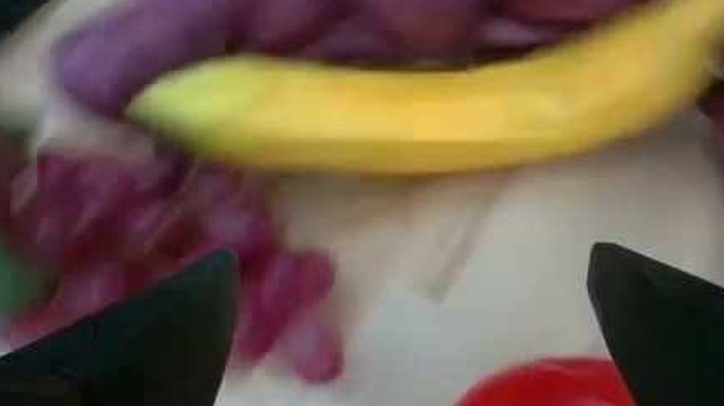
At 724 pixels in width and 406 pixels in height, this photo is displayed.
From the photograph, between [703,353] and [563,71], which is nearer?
[703,353]

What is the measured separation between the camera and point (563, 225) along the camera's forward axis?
7.89 inches

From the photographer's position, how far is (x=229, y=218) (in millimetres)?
173

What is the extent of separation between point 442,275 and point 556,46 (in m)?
0.090

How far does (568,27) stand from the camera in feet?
0.584

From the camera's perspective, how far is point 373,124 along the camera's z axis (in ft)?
0.595

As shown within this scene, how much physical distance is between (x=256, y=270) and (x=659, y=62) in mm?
141

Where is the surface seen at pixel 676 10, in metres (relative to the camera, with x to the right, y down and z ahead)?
(0.094, -0.058, 0.159)

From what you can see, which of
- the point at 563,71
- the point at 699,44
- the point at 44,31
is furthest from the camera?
the point at 44,31

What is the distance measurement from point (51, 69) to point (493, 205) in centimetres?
16.1

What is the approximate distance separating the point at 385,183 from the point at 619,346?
127 millimetres

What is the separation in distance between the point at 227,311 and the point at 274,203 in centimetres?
11.8

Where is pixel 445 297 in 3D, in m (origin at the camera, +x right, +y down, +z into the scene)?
(0.030, 0.033, 0.194)

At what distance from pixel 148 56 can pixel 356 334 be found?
0.117m

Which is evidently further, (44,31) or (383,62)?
(44,31)

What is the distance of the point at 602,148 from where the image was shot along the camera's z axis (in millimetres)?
210

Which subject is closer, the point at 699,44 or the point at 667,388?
the point at 667,388

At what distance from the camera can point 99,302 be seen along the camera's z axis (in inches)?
6.09

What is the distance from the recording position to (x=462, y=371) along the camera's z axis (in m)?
0.184

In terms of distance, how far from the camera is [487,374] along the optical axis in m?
0.183

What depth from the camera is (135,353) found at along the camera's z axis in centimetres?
6.8

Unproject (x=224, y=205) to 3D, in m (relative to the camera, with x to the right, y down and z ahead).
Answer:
(-0.044, 0.001, 0.175)

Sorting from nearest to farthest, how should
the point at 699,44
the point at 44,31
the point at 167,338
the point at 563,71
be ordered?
the point at 167,338 < the point at 699,44 < the point at 563,71 < the point at 44,31
